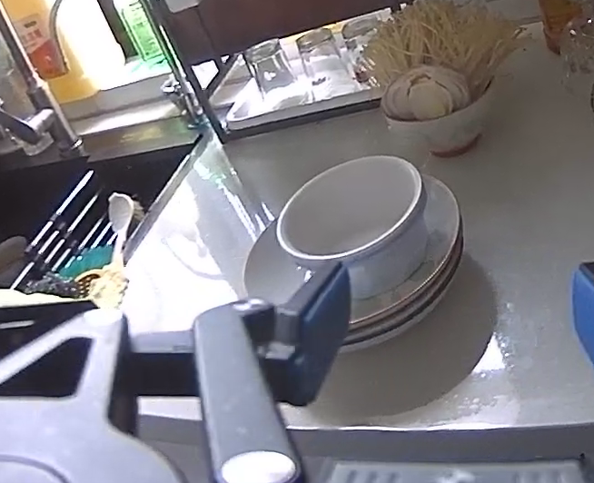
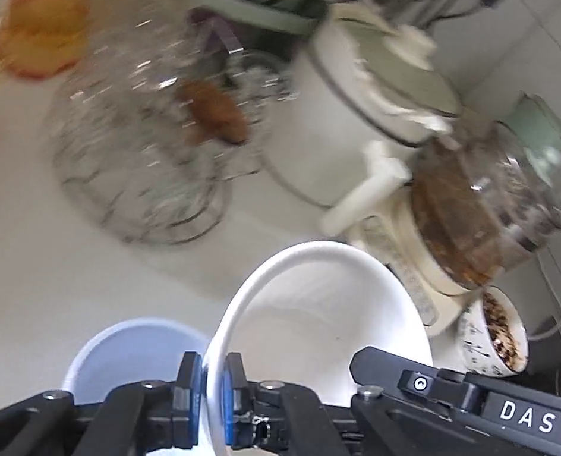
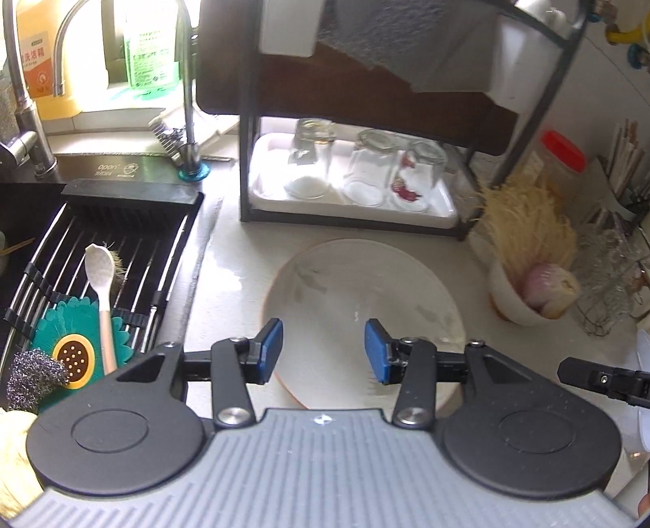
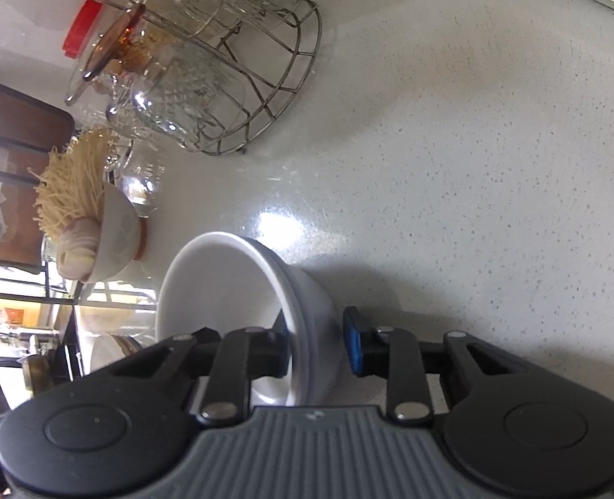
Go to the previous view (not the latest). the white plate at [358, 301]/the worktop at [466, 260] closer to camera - the white plate
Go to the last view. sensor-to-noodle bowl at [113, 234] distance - 28.8cm
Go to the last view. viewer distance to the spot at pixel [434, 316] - 15.0cm
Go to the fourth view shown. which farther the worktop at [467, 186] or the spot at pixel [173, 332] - the spot at pixel [173, 332]
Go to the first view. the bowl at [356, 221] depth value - 57.9cm
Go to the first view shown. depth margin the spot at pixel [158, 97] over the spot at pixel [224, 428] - 107.4cm
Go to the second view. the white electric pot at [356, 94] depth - 41.6cm
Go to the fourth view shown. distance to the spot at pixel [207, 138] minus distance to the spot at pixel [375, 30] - 9.1cm
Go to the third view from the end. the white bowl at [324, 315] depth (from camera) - 20.3cm
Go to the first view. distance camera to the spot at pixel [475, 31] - 63.9cm
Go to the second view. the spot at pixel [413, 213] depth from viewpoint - 51.8cm
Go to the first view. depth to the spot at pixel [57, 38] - 109.7cm
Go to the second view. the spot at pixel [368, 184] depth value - 42.8cm
